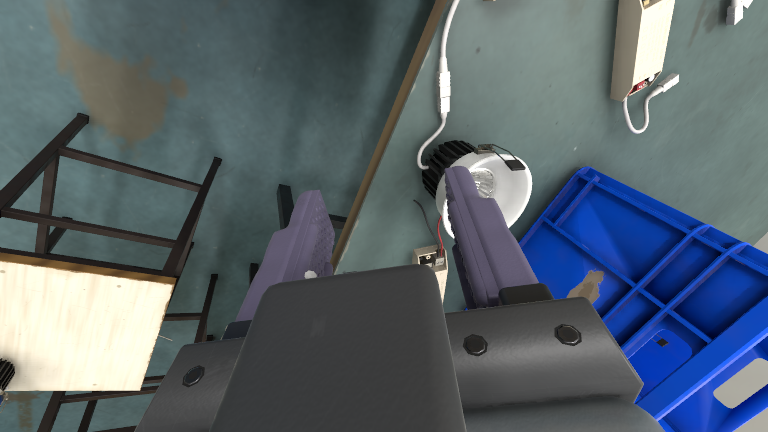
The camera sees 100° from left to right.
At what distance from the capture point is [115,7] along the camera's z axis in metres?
0.78

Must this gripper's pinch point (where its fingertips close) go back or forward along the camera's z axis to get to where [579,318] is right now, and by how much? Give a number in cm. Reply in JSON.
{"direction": "back", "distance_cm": 9.3}

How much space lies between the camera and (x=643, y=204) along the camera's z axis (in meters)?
0.34

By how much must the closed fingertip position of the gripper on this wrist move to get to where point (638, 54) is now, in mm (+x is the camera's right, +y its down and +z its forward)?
(243, -149, 154)

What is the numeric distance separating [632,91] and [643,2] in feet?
0.31

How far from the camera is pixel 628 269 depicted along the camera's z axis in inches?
13.00

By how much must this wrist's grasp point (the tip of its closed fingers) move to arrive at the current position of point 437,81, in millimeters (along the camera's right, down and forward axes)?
(46, -112, 129)

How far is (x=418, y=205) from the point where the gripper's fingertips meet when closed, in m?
0.20

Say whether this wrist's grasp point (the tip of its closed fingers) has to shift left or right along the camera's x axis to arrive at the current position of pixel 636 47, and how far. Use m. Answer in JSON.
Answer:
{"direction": "right", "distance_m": 0.238}

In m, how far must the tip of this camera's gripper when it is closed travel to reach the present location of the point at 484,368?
0.10

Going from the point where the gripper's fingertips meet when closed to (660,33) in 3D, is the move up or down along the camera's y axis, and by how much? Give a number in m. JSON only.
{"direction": "up", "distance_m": 0.166}

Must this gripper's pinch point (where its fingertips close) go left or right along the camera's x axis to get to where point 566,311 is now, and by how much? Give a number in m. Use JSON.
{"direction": "right", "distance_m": 0.037}

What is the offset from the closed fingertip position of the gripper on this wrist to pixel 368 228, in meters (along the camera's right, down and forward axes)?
(-0.018, 0.020, 0.194)

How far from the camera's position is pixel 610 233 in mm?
354

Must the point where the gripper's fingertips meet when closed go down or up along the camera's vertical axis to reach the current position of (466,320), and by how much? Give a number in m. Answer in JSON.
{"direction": "down", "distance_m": 0.029}

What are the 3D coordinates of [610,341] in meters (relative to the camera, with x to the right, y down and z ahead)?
(0.042, 0.023, 0.061)

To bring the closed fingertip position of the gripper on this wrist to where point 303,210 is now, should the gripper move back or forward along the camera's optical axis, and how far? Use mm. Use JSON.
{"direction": "back", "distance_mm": 20}

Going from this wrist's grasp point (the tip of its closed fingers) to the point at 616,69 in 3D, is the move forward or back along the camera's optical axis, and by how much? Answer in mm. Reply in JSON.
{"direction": "forward", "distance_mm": 180}

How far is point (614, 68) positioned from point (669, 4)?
6.1 cm

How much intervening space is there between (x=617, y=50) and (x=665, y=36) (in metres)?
0.04
